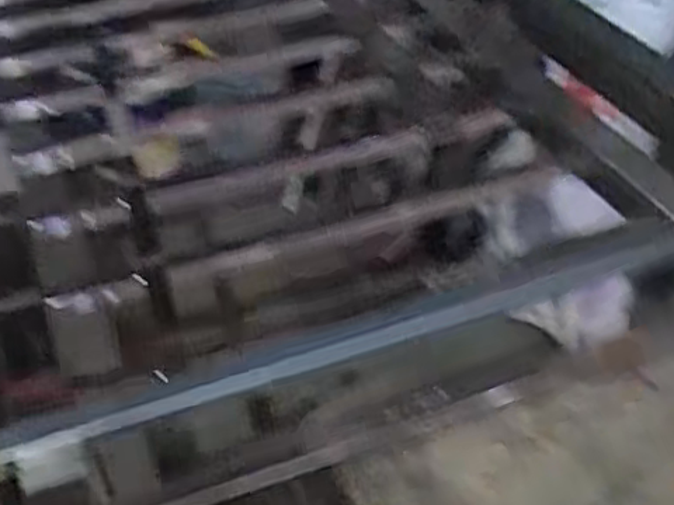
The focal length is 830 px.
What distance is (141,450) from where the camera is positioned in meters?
0.642

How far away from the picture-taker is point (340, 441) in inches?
26.63

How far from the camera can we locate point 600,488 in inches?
27.01

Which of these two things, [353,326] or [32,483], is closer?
[32,483]

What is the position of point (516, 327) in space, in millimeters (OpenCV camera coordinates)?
(158, 66, 747)

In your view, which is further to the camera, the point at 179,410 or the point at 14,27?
the point at 14,27

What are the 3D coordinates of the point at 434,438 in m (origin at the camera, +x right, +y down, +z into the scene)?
(0.081, 0.155, 0.701)

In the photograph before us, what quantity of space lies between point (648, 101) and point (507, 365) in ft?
4.466

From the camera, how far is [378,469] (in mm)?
679

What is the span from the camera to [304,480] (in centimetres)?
66.1

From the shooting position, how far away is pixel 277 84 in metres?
1.276

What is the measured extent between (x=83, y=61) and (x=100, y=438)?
86.4 centimetres

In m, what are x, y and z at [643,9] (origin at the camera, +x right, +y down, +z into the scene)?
(0.639, -0.510, 1.773)

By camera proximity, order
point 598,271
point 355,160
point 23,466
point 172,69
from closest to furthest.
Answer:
point 23,466
point 598,271
point 355,160
point 172,69

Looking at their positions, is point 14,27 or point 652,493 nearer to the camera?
point 652,493

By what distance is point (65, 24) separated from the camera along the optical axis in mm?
1345

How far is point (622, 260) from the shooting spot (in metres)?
0.798

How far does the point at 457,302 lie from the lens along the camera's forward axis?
75.7 cm

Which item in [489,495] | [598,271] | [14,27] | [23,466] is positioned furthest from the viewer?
[14,27]

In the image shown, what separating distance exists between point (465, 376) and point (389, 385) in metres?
0.069

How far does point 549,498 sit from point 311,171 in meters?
0.533

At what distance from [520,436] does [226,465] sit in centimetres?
25.0

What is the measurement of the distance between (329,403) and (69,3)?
956mm
